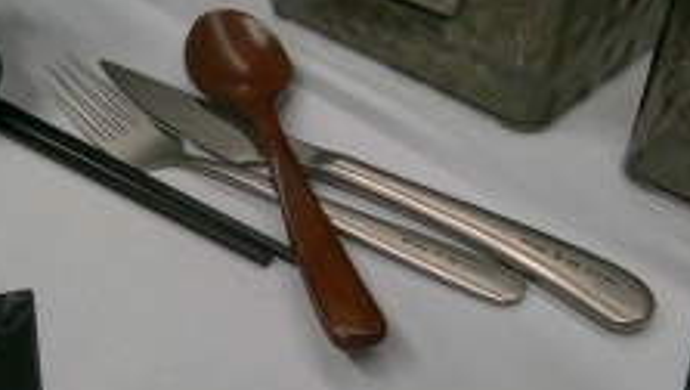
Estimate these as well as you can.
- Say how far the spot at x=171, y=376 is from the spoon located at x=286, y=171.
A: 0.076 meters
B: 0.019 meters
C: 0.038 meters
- A
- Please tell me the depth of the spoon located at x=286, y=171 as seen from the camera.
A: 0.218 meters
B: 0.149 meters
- A
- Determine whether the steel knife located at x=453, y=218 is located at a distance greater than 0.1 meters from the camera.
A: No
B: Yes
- B
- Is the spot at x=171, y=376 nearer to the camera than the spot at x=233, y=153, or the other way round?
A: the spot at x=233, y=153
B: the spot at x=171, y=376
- B
